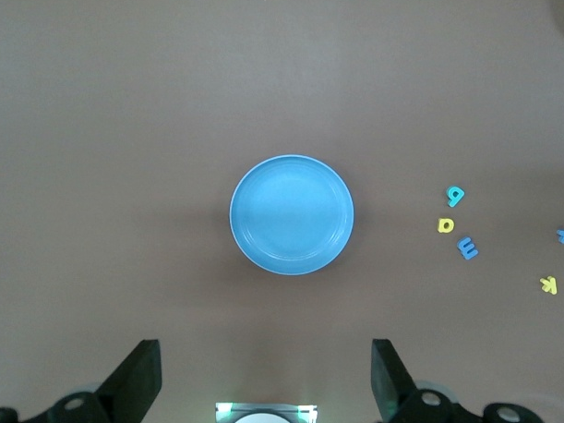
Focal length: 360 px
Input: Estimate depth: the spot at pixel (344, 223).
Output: 57.9 centimetres
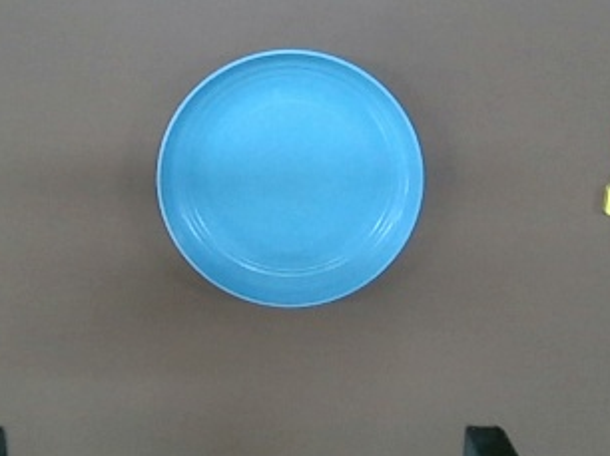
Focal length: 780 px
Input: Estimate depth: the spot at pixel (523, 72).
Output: 58.2 centimetres
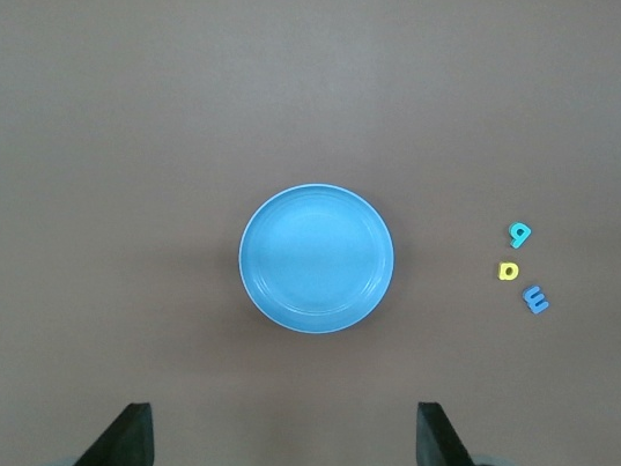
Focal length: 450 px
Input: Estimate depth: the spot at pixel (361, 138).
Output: 57.2 centimetres
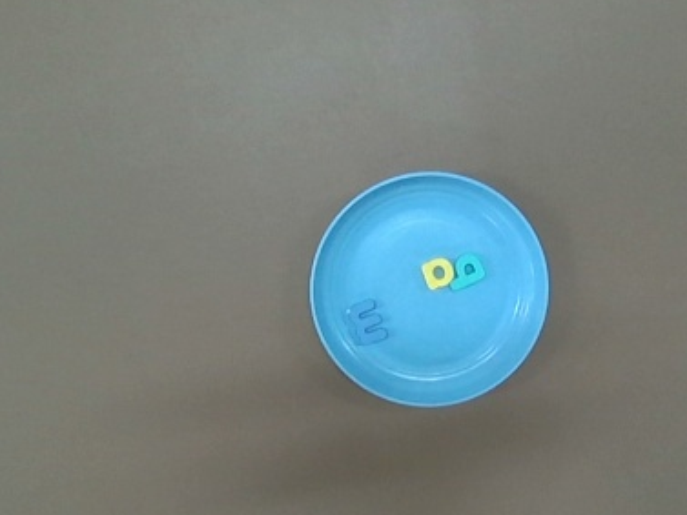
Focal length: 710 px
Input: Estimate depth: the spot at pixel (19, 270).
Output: 62.2 centimetres
